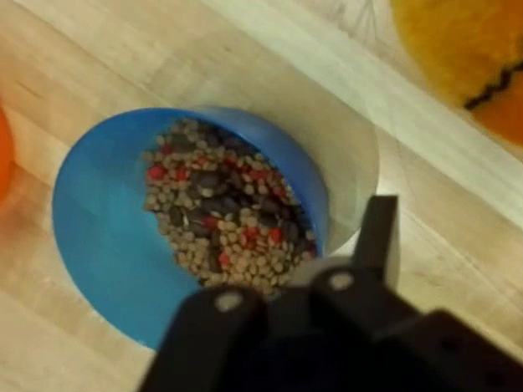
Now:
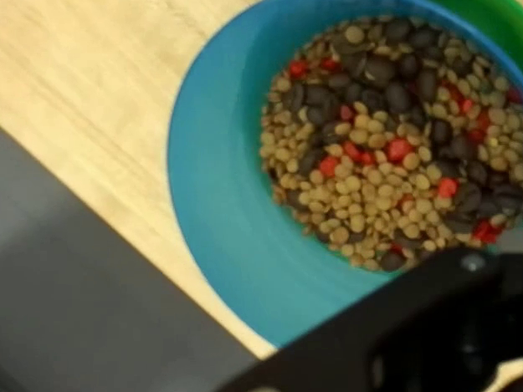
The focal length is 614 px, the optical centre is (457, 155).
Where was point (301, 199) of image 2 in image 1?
out of view
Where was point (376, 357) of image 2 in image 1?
on the gripper
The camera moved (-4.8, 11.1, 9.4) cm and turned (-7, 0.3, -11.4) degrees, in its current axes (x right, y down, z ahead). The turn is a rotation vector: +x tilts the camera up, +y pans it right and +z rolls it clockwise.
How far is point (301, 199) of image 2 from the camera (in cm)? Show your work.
Same point in image 1: out of view, so can't triangulate
Depth ≈ 22.8 cm
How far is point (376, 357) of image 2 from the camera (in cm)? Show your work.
Same point in image 1: it moves with the camera, so can't triangulate
Depth ≈ 9.3 cm
